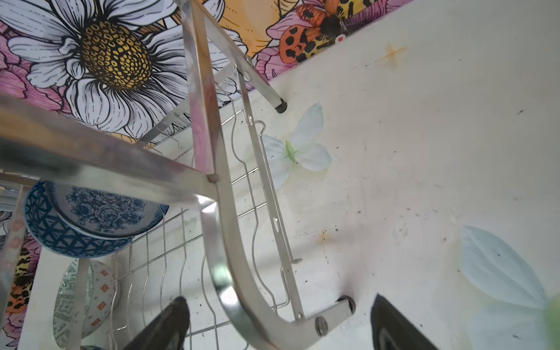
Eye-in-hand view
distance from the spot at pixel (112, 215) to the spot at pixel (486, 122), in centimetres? 38.3 cm
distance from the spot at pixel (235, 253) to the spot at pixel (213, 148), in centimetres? 4.6 cm
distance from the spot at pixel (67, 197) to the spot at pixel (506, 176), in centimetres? 39.6 cm
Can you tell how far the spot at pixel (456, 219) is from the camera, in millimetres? 173 mm
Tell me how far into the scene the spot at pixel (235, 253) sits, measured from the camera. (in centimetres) 8.9 cm
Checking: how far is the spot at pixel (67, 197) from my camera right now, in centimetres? 22.1 cm
